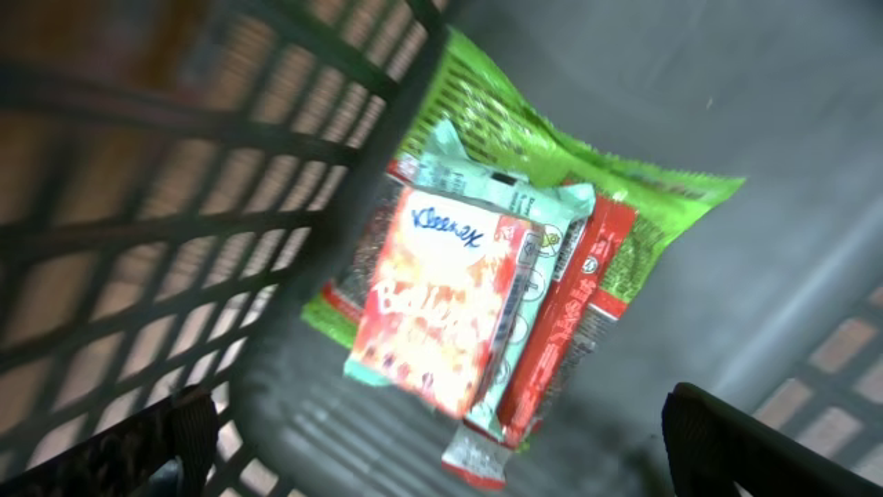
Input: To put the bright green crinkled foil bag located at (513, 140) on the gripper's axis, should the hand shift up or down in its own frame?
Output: up
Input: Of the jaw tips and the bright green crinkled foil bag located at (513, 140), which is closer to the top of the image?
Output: the bright green crinkled foil bag located at (513, 140)
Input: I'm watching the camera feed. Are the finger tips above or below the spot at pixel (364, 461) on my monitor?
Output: above
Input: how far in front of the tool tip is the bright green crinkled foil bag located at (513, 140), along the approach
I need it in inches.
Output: ~5.2 in
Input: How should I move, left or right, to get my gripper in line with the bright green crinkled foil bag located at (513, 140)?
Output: right
